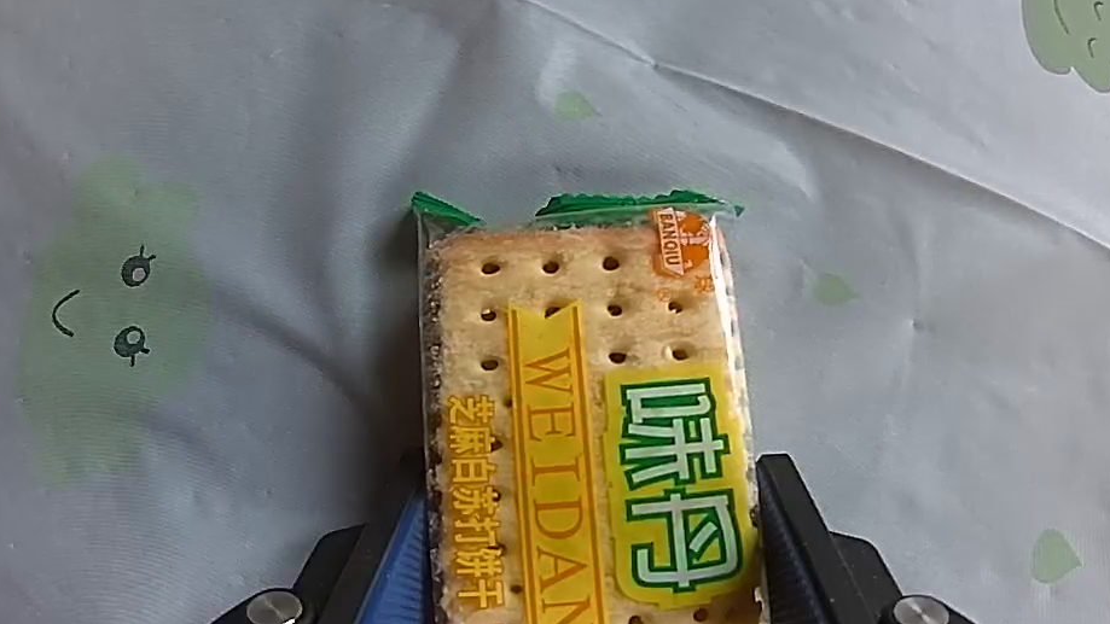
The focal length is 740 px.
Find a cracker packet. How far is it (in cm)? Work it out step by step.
Pixel: (596, 511)
Opposite edges: (431, 526), (756, 500)
Span in the image = √((756 − 431)² + (526 − 500)²) = 326 px
Real span ≈ 4.7 cm
Distance from the camera = focal length × real span / span in the image = 740 × 4.7 / 326 = 10.7 cm
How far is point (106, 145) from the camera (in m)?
0.134
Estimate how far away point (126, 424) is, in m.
0.115
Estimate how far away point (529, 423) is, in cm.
10.6
